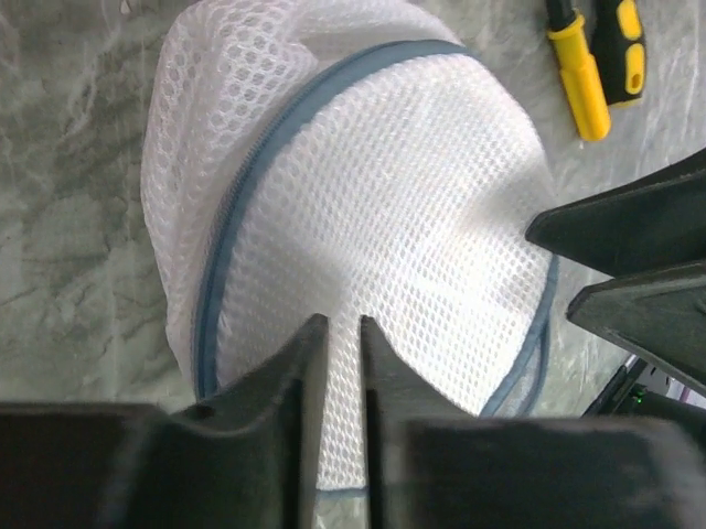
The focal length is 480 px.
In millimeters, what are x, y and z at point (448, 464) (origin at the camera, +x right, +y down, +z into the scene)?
(6, 13, 32)

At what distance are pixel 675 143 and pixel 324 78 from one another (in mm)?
433

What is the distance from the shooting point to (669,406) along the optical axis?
39.1 centimetres

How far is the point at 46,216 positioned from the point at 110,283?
0.03 meters

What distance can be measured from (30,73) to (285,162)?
0.239 feet

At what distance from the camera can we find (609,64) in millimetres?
288

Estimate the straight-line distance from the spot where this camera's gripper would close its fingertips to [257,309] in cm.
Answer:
3.6

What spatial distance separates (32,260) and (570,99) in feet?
0.96

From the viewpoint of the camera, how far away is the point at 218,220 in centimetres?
11.5

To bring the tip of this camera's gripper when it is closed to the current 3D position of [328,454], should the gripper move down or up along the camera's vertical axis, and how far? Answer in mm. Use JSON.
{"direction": "down", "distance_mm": 40}

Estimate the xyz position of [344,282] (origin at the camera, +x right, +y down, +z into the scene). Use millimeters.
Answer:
(-2, 5, 141)

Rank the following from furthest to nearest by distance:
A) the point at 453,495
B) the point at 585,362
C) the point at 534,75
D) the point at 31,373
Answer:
the point at 585,362
the point at 534,75
the point at 31,373
the point at 453,495

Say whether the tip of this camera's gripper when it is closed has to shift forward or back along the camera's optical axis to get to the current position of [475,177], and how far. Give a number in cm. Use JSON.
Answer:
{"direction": "forward", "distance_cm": 2.4}

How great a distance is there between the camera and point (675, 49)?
394 millimetres

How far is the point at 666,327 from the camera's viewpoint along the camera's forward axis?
14.5 centimetres

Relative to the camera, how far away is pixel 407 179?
0.497 feet

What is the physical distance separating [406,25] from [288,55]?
0.161 feet

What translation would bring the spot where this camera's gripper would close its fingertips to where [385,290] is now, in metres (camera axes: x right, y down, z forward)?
(0.014, -0.010, 0.006)

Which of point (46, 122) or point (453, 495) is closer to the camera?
point (453, 495)

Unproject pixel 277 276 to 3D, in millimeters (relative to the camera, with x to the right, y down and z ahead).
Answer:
(-20, 3, 124)

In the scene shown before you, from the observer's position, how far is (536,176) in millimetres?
191

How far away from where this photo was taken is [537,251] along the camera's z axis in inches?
7.92

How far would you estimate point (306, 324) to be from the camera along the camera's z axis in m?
0.13

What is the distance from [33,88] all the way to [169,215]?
1.95 inches

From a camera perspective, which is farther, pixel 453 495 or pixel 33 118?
pixel 33 118

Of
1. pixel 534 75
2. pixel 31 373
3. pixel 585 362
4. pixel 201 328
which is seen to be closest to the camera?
pixel 201 328

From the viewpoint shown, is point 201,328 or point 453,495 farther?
point 201,328
